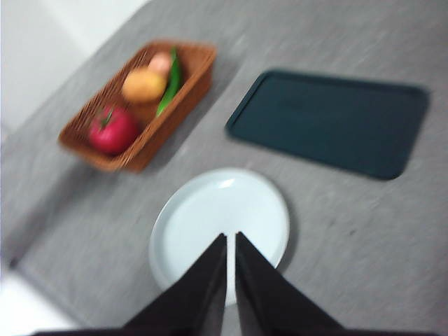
### With 12 o'clock as straight ahead, which is closer to the direction of the dark tray @ column 358, row 126 for a viewer in front of the camera looking back at it: 3 o'clock or 9 o'clock? Answer in JSON.
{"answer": "9 o'clock"}

### Does the left side of the frame lie nearer to the tomato @ column 114, row 129 than the right side does? Answer in JSON.
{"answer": "yes"}

### Where should a robot be, right or left of the dark tray @ column 358, row 126, to push it away from the side edge of the picture it's nearest? Answer in JSON.
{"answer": "right"}

### A person stands in front of the camera, facing it. Which of their hands, right or left, is farther from the tomato @ column 114, row 129? Answer in JSON.
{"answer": "left"}

